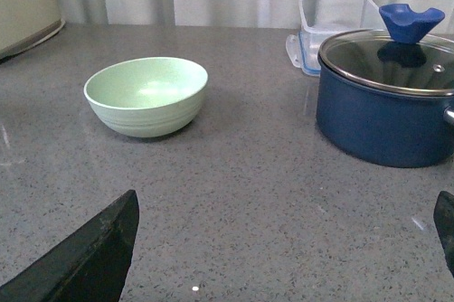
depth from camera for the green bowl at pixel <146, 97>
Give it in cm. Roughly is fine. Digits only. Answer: 45
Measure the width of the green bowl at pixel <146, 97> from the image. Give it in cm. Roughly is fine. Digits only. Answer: 12
